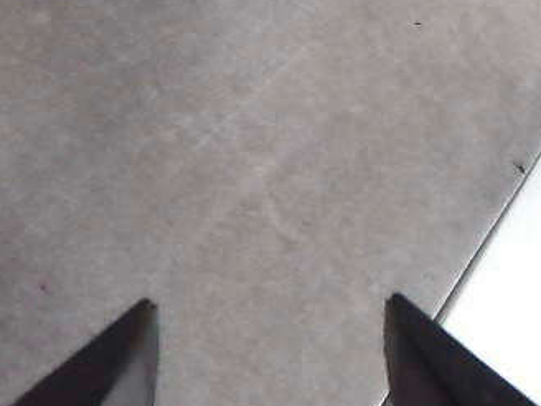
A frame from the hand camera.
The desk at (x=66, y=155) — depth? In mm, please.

333 mm

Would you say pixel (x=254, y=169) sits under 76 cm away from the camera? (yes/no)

yes

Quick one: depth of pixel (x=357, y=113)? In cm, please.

41 cm

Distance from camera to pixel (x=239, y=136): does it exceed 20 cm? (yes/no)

yes

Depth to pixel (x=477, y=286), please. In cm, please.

40 cm

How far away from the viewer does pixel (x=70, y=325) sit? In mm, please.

311 mm

